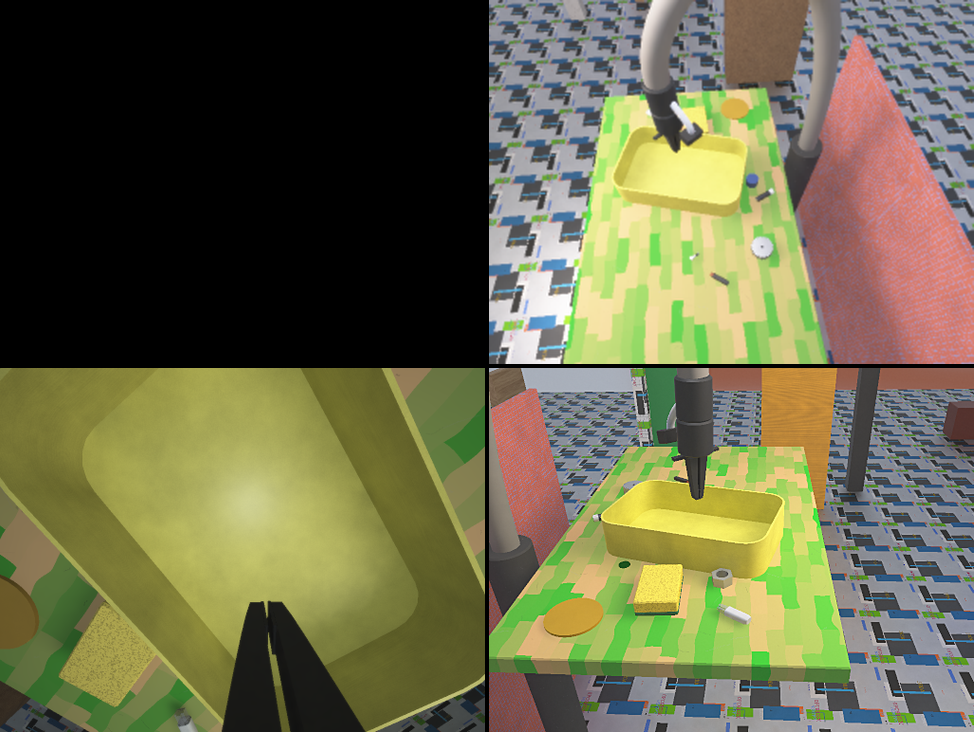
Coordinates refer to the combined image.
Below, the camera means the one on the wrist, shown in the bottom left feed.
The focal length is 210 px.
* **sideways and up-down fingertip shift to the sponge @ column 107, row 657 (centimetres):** left by 13.8, down by 9.3
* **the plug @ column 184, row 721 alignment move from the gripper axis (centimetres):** left by 7.7, down by 19.5
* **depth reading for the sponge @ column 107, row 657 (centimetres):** 19.2
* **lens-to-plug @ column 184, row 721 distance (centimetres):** 23.4
